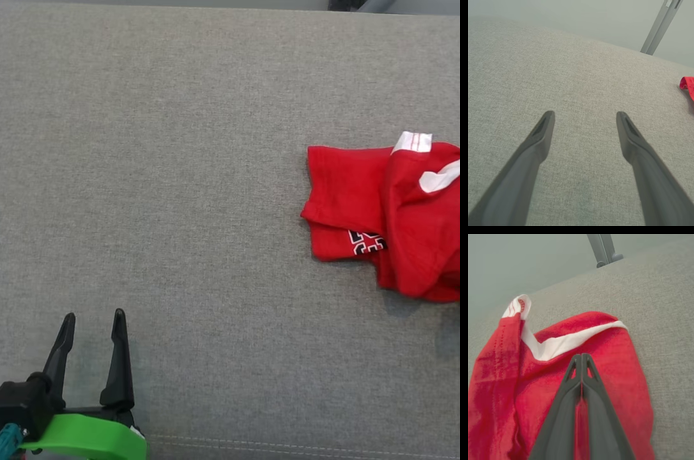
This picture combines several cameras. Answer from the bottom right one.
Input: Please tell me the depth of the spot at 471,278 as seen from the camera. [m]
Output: approx. 0.676m
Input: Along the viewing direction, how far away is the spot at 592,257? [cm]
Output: approx. 57.5cm
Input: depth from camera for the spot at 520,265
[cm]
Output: approx. 61.6cm
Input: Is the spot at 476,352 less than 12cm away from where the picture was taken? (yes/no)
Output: no
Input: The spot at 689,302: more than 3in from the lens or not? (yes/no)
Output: yes
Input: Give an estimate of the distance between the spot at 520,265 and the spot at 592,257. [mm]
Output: approx. 293mm
